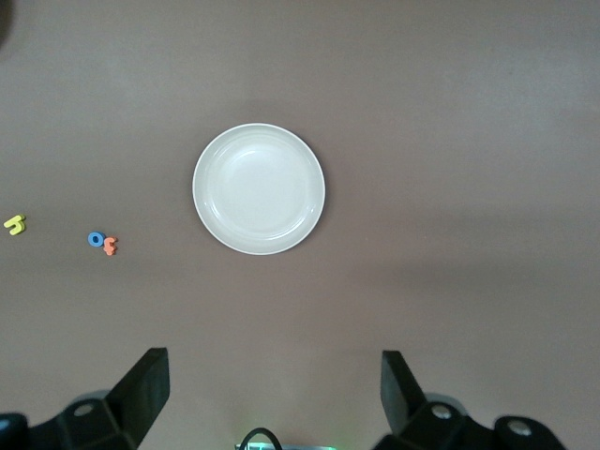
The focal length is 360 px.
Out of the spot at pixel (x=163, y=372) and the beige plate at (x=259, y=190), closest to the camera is the spot at pixel (x=163, y=372).
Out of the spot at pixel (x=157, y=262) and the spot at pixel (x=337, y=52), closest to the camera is the spot at pixel (x=337, y=52).
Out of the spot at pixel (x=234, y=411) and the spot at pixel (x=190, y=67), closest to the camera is the spot at pixel (x=190, y=67).
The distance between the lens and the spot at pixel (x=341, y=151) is 55.0 cm.
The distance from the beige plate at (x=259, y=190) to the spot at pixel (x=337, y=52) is 23.1 cm.
